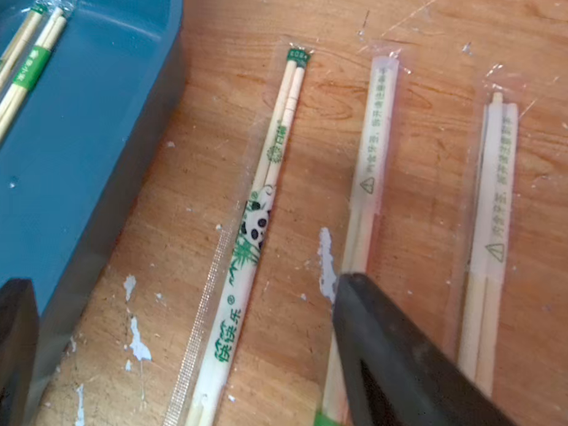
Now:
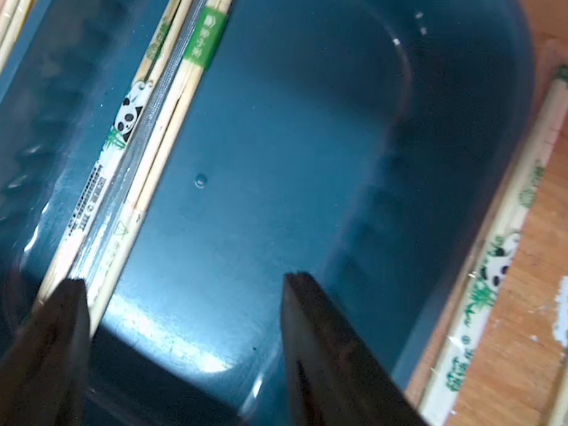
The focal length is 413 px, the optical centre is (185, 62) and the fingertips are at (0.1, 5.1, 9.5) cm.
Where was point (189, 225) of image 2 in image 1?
out of view
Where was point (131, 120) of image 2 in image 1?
out of view
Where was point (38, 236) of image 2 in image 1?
out of view
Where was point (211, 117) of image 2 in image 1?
[30, 128]
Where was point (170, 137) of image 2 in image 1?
out of view
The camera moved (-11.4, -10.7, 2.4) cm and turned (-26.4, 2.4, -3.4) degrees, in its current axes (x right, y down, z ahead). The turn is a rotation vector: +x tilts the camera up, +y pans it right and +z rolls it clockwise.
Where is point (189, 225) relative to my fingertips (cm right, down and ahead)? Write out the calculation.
In image 1: out of view, so can't triangulate
Depth: about 20.4 cm
Right of the camera: about 0.2 cm
Down from the camera: about 7.5 cm
Offset = (right, down, depth) - fingertips = (0.2, 7.5, 20.4) - (0.1, 5.1, 9.5) = (0.1, 2.4, 10.9) cm
Between the fingers? no
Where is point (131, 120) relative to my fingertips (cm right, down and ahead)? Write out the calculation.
In image 1: out of view, so can't triangulate
Depth: about 20.4 cm
Right of the camera: about -2.7 cm
Down from the camera: about 2.6 cm
Offset = (right, down, depth) - fingertips = (-2.7, 2.6, 20.4) - (0.1, 5.1, 9.5) = (-2.8, -2.5, 10.9) cm
Between the fingers? no
